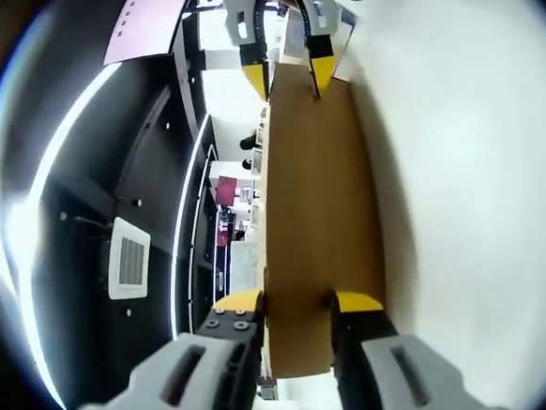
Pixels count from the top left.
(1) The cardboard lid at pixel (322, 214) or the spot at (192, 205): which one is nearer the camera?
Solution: The cardboard lid at pixel (322, 214), by the look of it.
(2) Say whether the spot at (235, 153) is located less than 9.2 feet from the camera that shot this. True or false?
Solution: false
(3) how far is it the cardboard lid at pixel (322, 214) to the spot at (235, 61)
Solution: 16.7 feet or so.
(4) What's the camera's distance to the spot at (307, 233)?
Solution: It's roughly 0.4 feet from the lens.
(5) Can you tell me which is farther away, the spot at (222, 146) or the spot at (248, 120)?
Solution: The spot at (222, 146) is further.
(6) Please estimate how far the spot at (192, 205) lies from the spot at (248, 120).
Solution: About 9.5 feet apart.
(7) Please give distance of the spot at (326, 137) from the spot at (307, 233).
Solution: approx 0.3 feet
